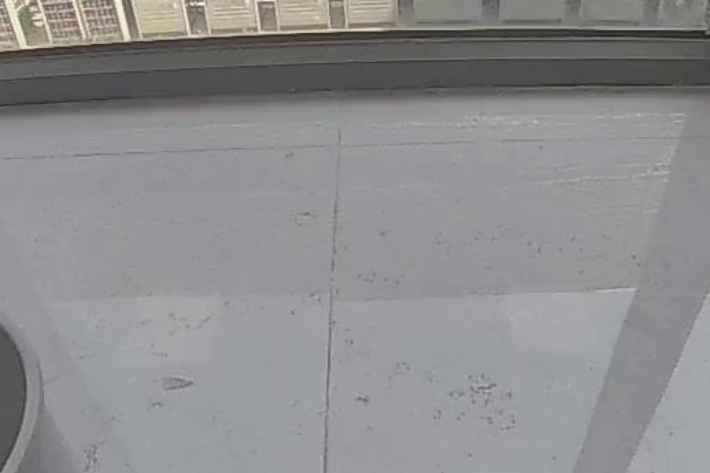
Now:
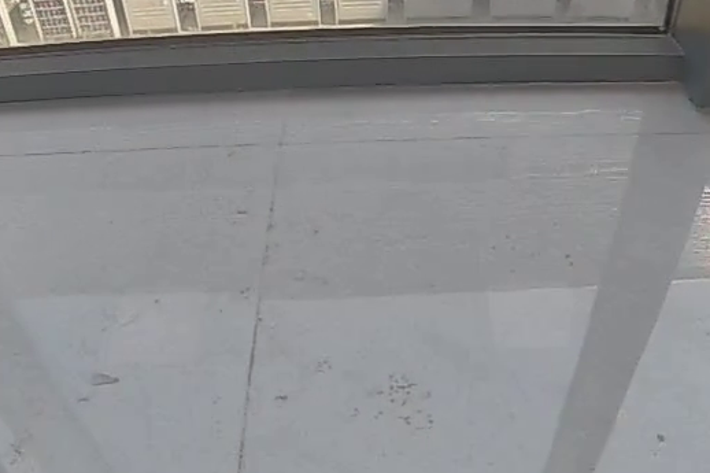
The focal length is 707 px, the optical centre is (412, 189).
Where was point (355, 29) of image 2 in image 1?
[364, 32]
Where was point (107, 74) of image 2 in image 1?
[129, 76]
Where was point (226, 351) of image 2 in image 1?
[283, 355]
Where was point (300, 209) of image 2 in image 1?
[336, 210]
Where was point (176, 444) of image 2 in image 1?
[244, 452]
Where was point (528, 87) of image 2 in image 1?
[539, 85]
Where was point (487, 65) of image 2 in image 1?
[500, 64]
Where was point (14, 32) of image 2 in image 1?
[23, 34]
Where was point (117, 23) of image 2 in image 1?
[126, 26]
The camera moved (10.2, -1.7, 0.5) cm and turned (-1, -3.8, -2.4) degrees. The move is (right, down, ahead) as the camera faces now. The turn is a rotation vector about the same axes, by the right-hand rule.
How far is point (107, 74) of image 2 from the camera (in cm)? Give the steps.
In image 1: (129, 76)
Lens distortion: too large to triangulate
Estimated depth: about 104.1 cm
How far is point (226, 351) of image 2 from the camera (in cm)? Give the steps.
In image 1: (283, 355)
Lens distortion: small
Corrected for the turn = (283, 355) rotated by (1, 3.8, 2.4) degrees = (325, 336)
Shift in x = 325 - 226 = 99 px
Pixels from centre = 325 - 412 = -87 px
Depth = (focal length * move right - pixels from centre * move ahead) / shift = (707 * 10.2 - (-87) * 0.5) / 99 = (7211.4 - (-43.5)) / 99 = 7254.9 / 99 = 73.3 cm
